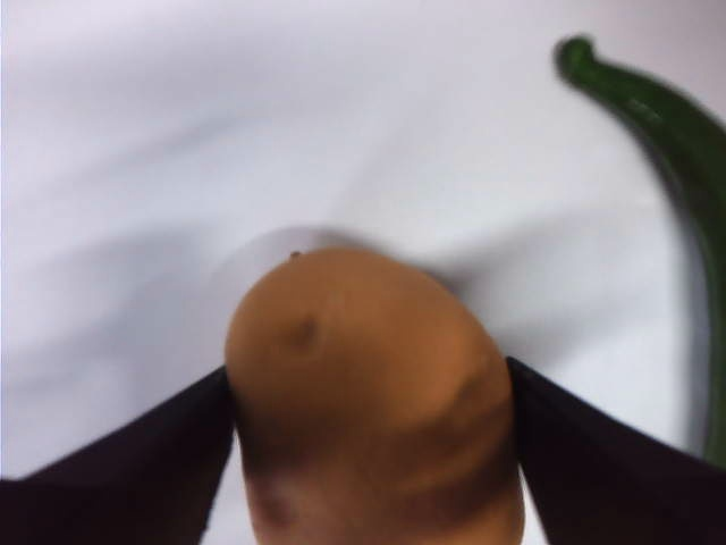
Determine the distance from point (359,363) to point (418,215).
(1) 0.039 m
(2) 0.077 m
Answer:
2
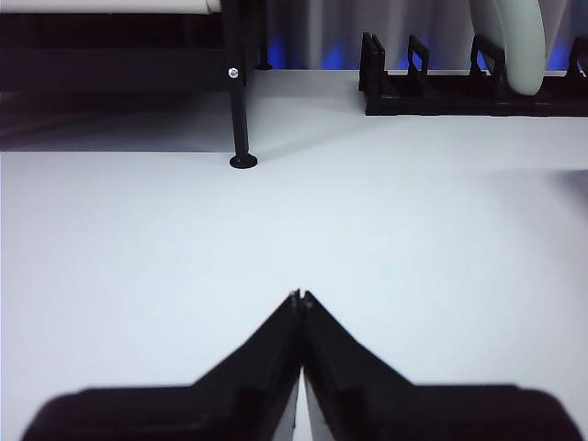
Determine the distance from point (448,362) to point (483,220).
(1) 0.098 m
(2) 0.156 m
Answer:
2
